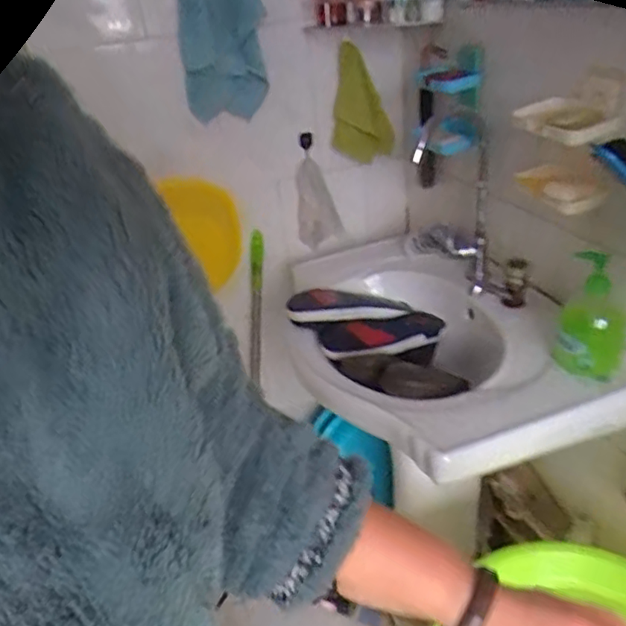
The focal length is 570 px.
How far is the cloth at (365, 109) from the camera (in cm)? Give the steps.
Edge pixels: (356, 46), (350, 158)
Actual span: about 21.3 cm
Span in pixels = sqrt((356 - 350)^2 + (158 - 46)^2) = 112 px
Distance from the camera = focal length * actual span / span in pixels = 570 * 21.3 / 112 = 108.4 cm
